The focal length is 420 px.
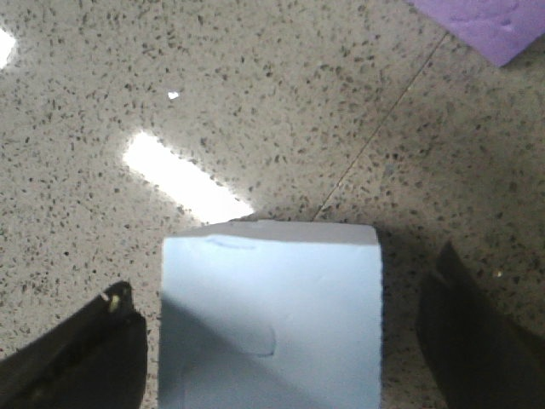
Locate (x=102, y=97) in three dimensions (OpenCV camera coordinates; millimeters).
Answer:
(-74, -43, 188)

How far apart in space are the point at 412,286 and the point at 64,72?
177mm

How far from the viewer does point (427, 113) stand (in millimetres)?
164

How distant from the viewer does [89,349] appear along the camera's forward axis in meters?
0.089

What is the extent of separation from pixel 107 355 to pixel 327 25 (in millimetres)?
142

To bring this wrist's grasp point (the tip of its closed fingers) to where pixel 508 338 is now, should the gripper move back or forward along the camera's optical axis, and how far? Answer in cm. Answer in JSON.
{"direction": "back", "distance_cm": 3.7}

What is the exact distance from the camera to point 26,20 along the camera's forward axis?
195mm

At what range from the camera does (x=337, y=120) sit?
170 millimetres

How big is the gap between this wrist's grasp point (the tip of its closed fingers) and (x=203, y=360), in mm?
25

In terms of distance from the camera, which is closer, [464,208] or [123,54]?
[464,208]

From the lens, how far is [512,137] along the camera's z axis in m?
0.159

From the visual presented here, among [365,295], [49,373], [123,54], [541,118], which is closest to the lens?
[49,373]

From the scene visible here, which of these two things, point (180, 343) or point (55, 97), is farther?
point (55, 97)

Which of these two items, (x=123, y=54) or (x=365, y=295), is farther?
(x=123, y=54)

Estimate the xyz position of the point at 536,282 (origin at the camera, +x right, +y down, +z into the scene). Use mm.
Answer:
(99, 33, 157)

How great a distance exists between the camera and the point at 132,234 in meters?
0.186

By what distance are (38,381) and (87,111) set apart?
0.143m

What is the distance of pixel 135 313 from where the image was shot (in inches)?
4.49

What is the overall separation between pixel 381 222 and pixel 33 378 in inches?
5.08

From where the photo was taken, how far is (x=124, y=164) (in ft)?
0.611

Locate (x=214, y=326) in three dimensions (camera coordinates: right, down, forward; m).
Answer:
(-0.015, 0.037, 0.117)

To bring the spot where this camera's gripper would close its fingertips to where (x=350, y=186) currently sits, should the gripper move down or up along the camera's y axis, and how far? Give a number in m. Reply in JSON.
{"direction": "up", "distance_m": 0.035}

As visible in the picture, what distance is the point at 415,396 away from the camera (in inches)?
6.49

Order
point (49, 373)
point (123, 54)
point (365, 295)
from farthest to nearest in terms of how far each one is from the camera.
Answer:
point (123, 54) → point (365, 295) → point (49, 373)

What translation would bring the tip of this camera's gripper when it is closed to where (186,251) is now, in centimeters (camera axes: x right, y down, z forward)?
(-2.6, -1.6, 0.2)

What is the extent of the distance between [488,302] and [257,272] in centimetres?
5.6

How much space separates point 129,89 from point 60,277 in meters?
0.091
